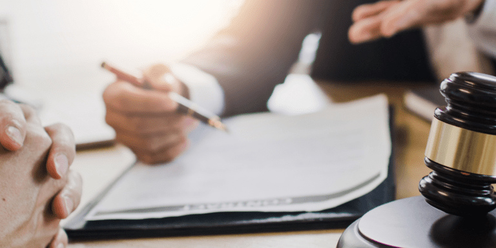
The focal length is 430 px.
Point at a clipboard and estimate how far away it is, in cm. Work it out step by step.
Pixel: (234, 217)
Opposite edges: (68, 235), (394, 199)
Apparent span = √((394 - 68)² + (235 - 199)²) = 328 px
Real span ≈ 22.2 cm
Depth = focal length · real span / apparent span = 430 · 22.2 / 328 = 29.1 cm
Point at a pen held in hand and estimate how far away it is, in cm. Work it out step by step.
Pixel: (175, 97)
Opposite edges: (101, 63), (227, 128)
Apparent span = √((227 - 101)² + (128 - 63)²) = 142 px
Real span ≈ 14.6 cm
Depth = focal length · real span / apparent span = 430 · 14.6 / 142 = 44.2 cm
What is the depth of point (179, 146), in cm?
46.5
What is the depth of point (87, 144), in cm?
47.7
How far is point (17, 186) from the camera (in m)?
0.262
